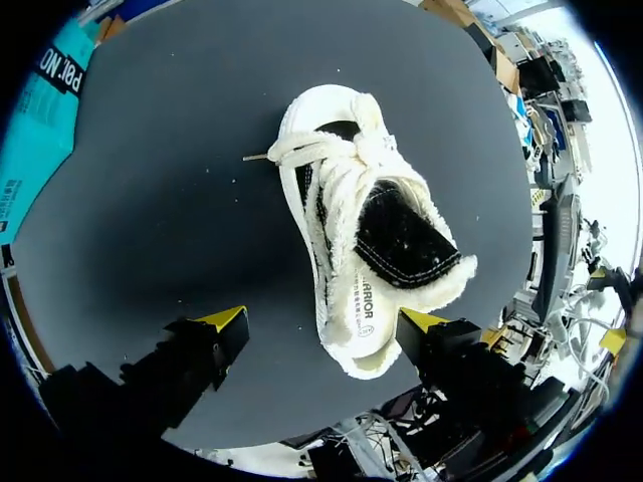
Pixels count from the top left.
Prompt: how far away is the point at (x=292, y=390) from the camera in this shot
(in m)
Response: Its depth is about 0.198 m.

Prompt: What's the distance from my viewpoint to the point at (x=214, y=255), in m?
Response: I'd say 0.164 m.

Prompt: What is the distance between the point at (x=164, y=220) and the point at (x=202, y=189), measured point to point, in m?
Response: roughly 0.046 m

Prompt: How far into the scene is the point at (x=202, y=189), counting from the camera, in m?
Response: Estimated at 0.156 m.

Prompt: Relative to the camera, is the point at (x=431, y=230) farther off than the point at (x=171, y=100)?
Response: nope

Prompt: Is the separation between the point at (x=164, y=220) and the camera under 0.1 m?
Response: nope

Prompt: Estimate how far from the lens the point at (x=412, y=298) is. (in m)
Response: Somewhere near 0.075 m.

